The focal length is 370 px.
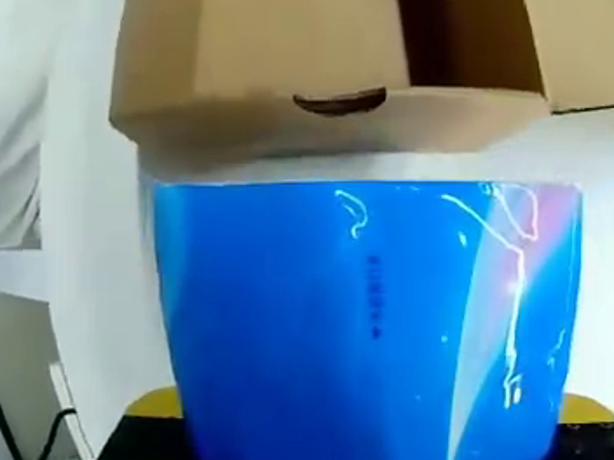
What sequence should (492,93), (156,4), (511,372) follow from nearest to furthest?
(511,372)
(492,93)
(156,4)

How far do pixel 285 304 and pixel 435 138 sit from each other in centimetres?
12.1

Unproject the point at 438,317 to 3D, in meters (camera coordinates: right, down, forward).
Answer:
(0.024, 0.016, 0.062)

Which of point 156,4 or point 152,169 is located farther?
point 152,169

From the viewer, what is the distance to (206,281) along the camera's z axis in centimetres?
7.1

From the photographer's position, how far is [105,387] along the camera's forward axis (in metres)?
0.196

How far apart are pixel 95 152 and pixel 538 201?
228 mm

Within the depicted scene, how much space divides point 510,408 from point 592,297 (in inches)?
8.00

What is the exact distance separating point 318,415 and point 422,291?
1.22 inches

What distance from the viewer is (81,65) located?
0.198 metres

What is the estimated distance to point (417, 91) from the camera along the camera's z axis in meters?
0.100

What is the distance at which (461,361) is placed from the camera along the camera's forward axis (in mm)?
60

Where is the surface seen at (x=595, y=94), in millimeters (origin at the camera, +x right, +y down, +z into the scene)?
(119, -58, 112)

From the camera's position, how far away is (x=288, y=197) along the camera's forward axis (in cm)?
6.9

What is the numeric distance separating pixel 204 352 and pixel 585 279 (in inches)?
9.35

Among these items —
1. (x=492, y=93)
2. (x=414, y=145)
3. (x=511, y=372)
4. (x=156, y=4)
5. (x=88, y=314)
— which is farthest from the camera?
(x=88, y=314)

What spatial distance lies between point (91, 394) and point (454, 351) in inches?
9.28

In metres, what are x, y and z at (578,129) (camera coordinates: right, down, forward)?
(0.181, -0.070, 0.193)

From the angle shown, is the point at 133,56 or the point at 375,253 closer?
the point at 375,253

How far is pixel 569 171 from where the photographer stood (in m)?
0.193

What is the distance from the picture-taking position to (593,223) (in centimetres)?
19.2

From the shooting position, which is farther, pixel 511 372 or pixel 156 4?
pixel 156 4

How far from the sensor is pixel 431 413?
6.0 centimetres
